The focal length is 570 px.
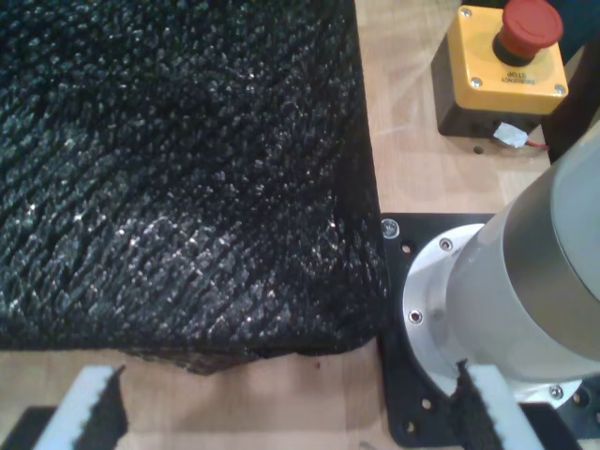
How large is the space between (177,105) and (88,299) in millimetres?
107

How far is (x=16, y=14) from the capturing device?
305 millimetres

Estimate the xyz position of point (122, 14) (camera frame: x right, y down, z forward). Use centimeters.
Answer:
(-9.8, -11.8, 31.6)

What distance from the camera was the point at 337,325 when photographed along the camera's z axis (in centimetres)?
25.8

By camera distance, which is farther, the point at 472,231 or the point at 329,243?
the point at 472,231

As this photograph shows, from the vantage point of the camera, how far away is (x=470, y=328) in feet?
1.01

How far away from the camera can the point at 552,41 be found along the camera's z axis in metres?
0.35

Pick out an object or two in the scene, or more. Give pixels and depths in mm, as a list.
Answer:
- table [412, 123]: 417 mm

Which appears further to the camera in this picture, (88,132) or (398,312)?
(398,312)

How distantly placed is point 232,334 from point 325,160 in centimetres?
10.1

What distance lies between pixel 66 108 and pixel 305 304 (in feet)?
0.50

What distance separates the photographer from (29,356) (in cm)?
32.7

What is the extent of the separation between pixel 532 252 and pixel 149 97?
196mm

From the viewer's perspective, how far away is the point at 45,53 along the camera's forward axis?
0.30 meters

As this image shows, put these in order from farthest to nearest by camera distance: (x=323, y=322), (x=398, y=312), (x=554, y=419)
(x=398, y=312)
(x=323, y=322)
(x=554, y=419)

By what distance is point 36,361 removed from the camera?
32.7 cm

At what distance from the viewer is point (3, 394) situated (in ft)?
1.04

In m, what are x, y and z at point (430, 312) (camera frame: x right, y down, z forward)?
(0.078, 0.050, 0.347)
